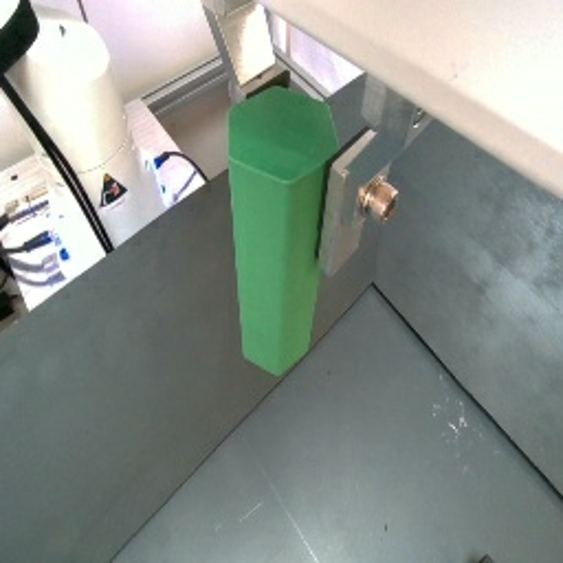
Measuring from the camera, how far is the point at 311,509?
1.275 ft

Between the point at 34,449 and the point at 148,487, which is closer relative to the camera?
the point at 34,449

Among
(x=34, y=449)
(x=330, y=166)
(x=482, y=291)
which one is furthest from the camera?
(x=482, y=291)

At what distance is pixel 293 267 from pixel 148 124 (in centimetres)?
60.1

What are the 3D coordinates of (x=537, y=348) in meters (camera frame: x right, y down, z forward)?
(0.311, 0.057, 0.403)

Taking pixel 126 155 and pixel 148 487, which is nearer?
pixel 148 487

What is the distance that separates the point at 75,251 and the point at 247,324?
1.243 feet

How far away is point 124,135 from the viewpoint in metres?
0.420

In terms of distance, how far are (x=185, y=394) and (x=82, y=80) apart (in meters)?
0.269

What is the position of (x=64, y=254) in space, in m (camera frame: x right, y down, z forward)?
(-0.302, -0.032, 0.491)

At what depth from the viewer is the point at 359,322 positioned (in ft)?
1.616

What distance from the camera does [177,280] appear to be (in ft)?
1.191

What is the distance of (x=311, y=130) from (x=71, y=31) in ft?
1.126

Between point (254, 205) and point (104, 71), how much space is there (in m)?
0.332

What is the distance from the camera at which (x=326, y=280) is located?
448 millimetres

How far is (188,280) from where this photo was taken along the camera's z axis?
1.212 ft

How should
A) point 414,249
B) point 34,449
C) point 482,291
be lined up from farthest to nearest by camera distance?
point 414,249 > point 482,291 > point 34,449

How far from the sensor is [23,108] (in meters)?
0.319

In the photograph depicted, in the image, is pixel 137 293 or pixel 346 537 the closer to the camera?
pixel 137 293

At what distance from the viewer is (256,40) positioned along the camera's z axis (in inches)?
5.37

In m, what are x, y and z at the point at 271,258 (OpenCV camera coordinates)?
(-0.001, -0.008, 0.140)

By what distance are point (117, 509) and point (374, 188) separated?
369 mm

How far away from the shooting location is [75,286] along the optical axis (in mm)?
315
